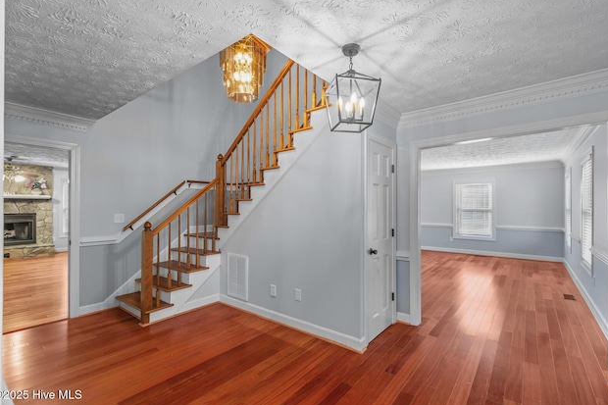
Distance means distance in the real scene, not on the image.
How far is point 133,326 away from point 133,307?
281mm

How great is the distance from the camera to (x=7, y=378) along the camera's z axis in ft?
7.50

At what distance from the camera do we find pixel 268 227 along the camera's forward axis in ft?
11.5

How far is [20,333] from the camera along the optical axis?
9.89ft

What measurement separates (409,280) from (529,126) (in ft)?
6.37

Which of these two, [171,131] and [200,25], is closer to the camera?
[200,25]

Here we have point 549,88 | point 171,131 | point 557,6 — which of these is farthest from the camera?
point 171,131

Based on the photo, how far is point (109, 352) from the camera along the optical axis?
2.66 m

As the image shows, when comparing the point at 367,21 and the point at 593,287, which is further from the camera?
the point at 593,287

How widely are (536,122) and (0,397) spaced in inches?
141

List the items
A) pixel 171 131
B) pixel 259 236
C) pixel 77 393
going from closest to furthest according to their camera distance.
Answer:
1. pixel 77 393
2. pixel 259 236
3. pixel 171 131

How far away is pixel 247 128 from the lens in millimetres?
4025

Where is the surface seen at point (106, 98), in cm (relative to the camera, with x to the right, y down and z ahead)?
(-190, -100, 283)

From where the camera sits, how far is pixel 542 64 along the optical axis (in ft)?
7.21

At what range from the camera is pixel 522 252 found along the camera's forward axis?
7.32 m

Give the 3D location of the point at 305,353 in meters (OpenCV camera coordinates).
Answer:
(0.01, 1.38, 2.67)

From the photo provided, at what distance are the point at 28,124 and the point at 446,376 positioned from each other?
482 centimetres

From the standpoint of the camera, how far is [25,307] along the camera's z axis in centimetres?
372

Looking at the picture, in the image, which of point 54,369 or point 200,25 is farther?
point 54,369

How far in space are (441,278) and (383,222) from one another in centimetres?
310

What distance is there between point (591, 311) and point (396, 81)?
3893mm

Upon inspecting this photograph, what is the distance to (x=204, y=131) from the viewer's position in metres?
5.11

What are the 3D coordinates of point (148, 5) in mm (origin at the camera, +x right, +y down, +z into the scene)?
(-805, -1021, 1529)
